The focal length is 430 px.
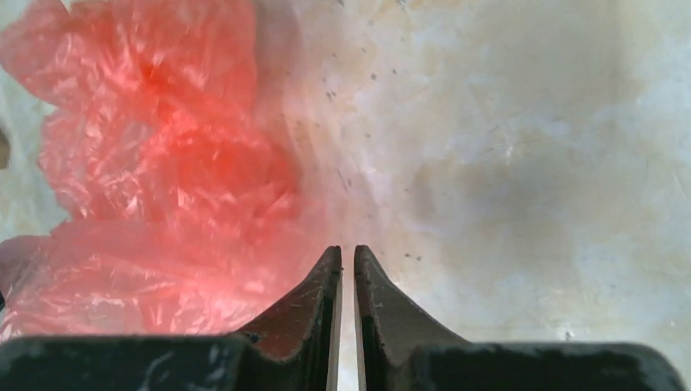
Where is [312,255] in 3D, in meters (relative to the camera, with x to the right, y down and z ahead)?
(-0.017, 0.031, 0.223)

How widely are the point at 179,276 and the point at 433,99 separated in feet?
0.484

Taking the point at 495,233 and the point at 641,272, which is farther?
the point at 495,233

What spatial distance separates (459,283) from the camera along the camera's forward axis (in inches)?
7.17

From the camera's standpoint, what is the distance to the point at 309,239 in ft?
0.730

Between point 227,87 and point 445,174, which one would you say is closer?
point 445,174

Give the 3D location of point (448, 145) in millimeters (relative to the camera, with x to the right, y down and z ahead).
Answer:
(42, -20, 173)

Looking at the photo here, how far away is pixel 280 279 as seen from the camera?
0.747ft

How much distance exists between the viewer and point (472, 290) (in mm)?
179

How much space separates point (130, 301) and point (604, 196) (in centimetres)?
21.7

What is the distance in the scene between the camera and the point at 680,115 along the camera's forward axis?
130 mm

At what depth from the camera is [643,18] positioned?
130 millimetres

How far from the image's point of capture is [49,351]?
1.32 inches

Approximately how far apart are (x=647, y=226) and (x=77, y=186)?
0.836ft

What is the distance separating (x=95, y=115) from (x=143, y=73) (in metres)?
0.036

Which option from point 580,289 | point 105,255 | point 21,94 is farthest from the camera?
point 21,94

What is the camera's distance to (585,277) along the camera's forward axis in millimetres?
154

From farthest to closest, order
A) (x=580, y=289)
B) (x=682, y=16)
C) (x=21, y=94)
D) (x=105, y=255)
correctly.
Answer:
(x=21, y=94) > (x=105, y=255) > (x=580, y=289) > (x=682, y=16)

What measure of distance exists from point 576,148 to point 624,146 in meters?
0.015

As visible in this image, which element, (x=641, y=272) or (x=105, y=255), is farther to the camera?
(x=105, y=255)

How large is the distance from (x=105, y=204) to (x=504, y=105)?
7.72 inches

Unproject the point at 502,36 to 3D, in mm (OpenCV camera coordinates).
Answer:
(57, -58, 154)

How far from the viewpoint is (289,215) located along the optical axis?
8.73 inches
